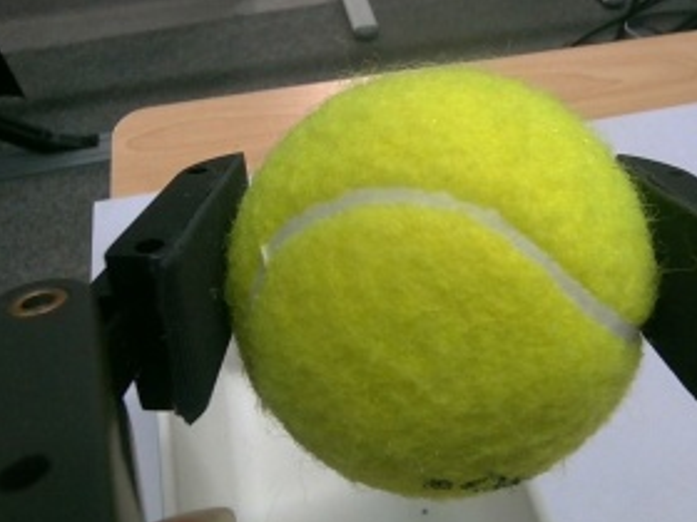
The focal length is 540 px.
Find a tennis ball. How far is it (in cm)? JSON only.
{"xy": [439, 277], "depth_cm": 7.2}
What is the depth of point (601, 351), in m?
0.078
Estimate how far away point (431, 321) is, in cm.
7.3
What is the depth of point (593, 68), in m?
0.434
